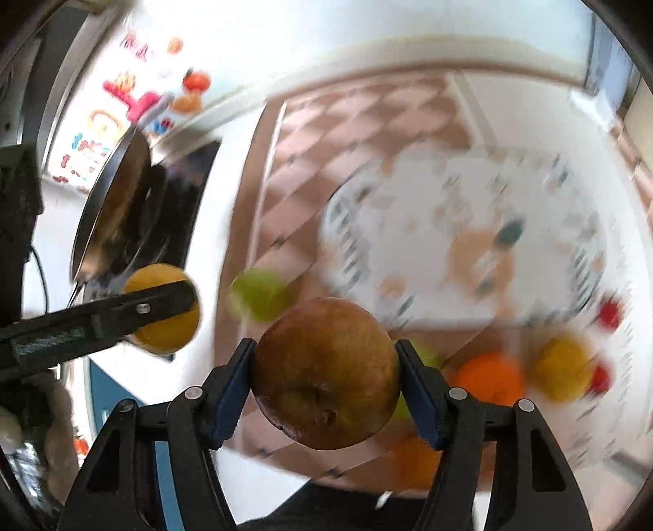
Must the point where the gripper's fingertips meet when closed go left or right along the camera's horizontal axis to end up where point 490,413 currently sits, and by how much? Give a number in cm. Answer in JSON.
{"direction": "right", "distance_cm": 5.4}

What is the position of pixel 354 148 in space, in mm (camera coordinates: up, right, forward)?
(156, 36, 274)

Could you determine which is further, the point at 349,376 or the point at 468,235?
the point at 468,235

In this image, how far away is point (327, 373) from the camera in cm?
8.0

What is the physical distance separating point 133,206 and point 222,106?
266 mm

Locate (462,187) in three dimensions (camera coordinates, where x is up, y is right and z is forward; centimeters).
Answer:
(8.6, 13.1, 20.2)

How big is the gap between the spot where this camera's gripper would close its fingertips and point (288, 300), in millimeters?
126

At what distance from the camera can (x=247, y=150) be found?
1.158ft

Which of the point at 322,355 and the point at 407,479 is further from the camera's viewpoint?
the point at 407,479

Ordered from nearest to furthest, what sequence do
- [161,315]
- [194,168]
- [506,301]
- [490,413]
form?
[490,413] → [161,315] → [506,301] → [194,168]

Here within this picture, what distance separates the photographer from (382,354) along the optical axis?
0.088m

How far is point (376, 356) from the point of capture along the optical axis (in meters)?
0.086

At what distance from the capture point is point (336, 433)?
8.2 cm

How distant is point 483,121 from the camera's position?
216 mm

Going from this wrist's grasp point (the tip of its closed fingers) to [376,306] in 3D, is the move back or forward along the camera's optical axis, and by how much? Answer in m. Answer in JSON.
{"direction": "forward", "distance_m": 0.070}

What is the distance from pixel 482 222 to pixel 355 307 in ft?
0.562

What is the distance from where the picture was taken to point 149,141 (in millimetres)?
453

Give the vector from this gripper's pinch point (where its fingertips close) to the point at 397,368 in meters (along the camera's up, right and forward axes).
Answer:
(0.001, 0.028, -0.037)

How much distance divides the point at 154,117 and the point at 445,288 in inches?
24.93

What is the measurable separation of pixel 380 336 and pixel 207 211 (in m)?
0.353

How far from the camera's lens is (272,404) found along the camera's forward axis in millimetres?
87

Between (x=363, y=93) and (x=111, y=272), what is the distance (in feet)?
1.661

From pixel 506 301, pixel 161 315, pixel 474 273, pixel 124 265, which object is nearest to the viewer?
pixel 161 315

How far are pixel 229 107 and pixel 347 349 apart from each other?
1.668 feet

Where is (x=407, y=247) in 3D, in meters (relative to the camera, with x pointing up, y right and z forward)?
(0.027, 0.074, 0.214)

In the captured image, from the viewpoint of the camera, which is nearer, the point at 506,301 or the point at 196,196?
the point at 506,301

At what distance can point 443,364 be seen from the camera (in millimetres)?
185
